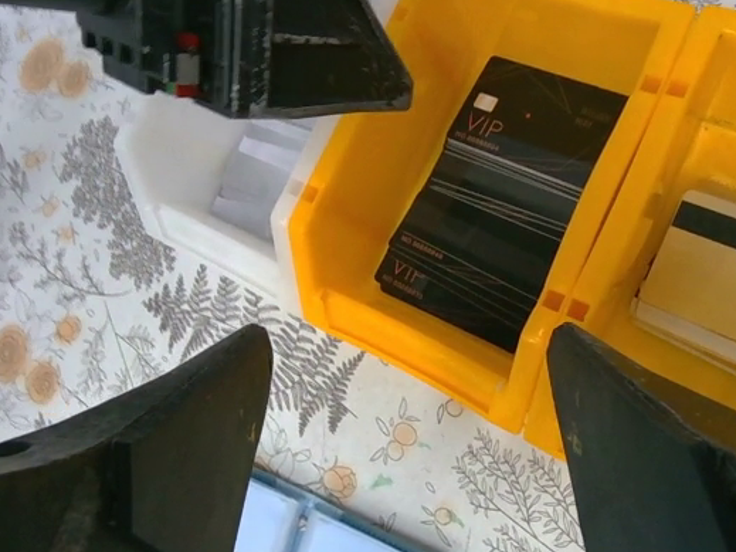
Q: Find the real distance, not the image one, between the point at (34,463) and the point at (702,352). (Unit: cm) Round it.
A: 26 cm
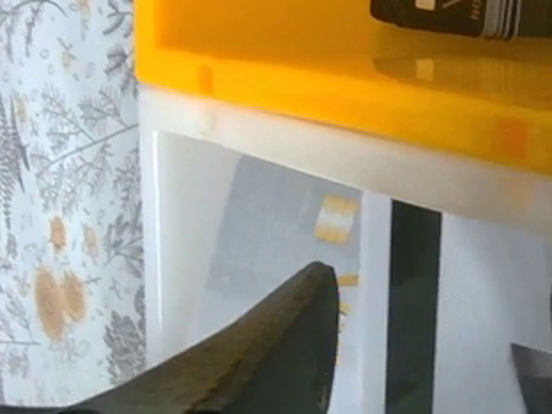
Q: Find the real distance, not the image one, between the point at (536,80) and the point at (232,204). (Unit: cm) Round it.
A: 10 cm
